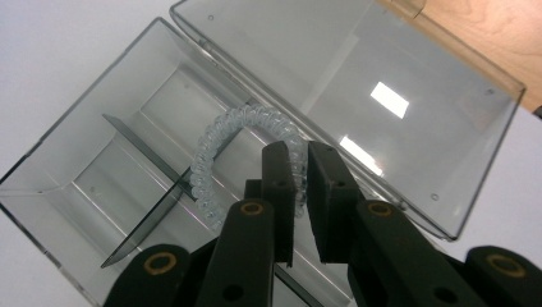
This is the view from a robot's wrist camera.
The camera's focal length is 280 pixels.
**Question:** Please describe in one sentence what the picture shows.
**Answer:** A black gripper holds a clear, coiled ring above a transparent plastic box with internal dividers and an open lid.

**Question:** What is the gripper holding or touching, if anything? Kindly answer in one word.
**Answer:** Ring

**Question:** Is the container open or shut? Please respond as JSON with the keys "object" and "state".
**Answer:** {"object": "container", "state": "open"}

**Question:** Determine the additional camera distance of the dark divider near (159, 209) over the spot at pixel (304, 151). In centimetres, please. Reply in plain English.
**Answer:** The dark divider near (159, 209) is more remote from the camera than the spot at pixel (304, 151) by 7cm.

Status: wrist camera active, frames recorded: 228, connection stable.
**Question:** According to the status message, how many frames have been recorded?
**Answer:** 228 frames

